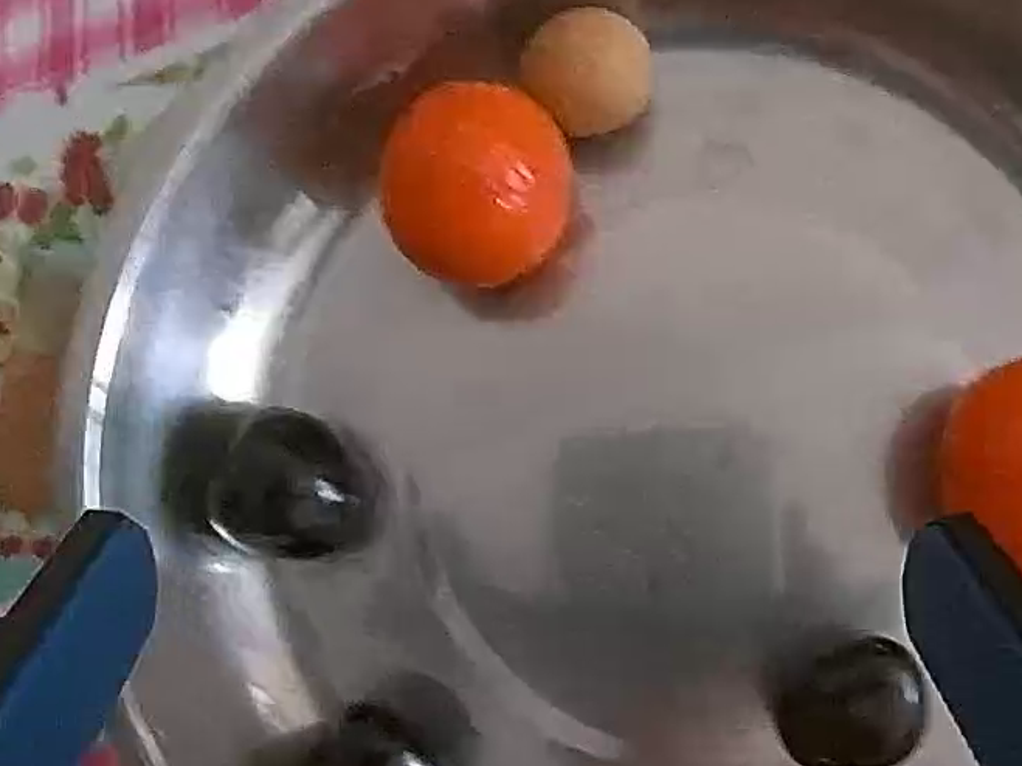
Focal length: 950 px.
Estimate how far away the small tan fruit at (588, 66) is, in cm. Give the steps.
Real size ≈ 2.5 cm
Endpoints: (546, 22), (638, 119)
Size in pixels = √((638 − 546)² + (119 − 22)²) = 134 px
Distance from the camera = focal length × real size / size in pixels = 950 × 2.5 / 134 = 17.7 cm
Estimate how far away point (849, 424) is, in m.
0.173
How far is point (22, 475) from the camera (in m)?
0.194
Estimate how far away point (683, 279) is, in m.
0.184
